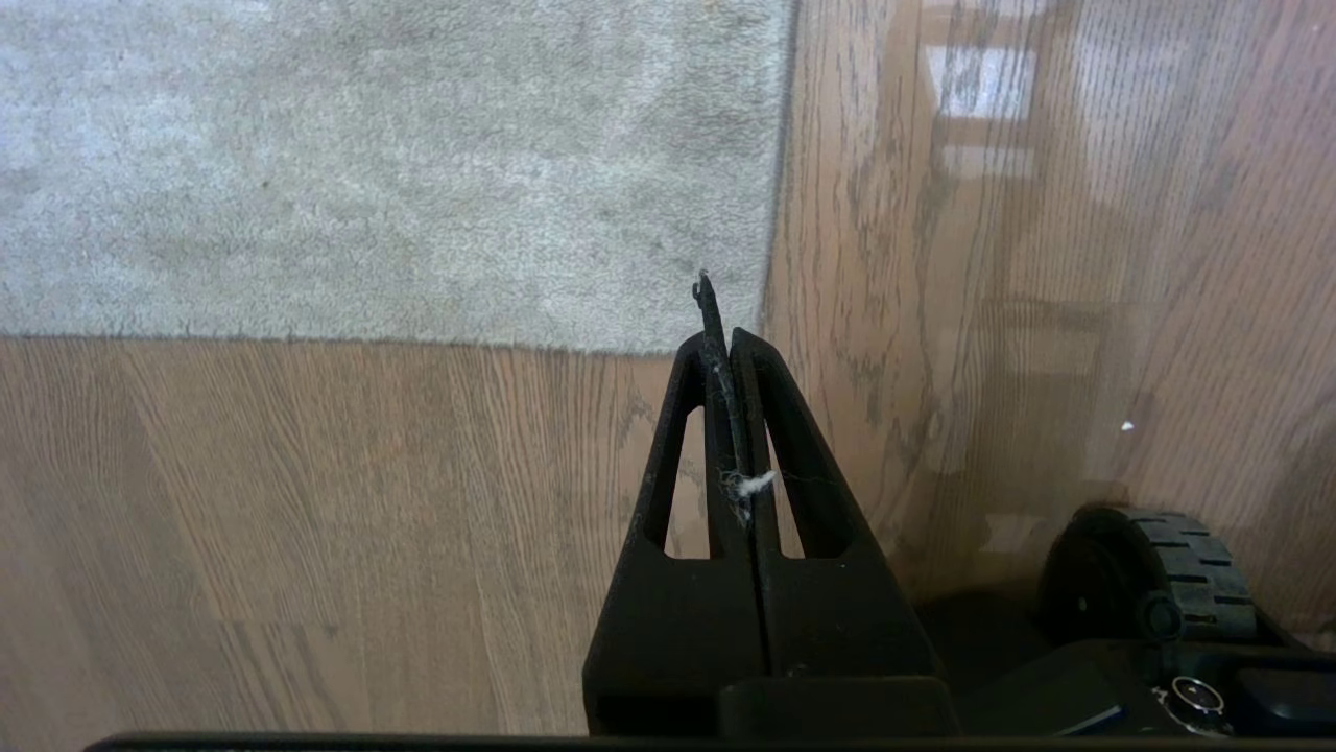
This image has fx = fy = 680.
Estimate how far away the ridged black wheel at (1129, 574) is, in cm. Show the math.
Physical size ≈ 13.5 cm
Edge pixels: (1043, 574), (1241, 574)
Size in pixels = 1241 − 1043 = 198 px
Depth = focal length × physical size ÷ size in pixels = 680 × 13.5 ÷ 198 = 46.4 cm
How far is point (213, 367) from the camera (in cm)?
52.2
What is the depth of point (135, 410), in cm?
54.5
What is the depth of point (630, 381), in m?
0.511
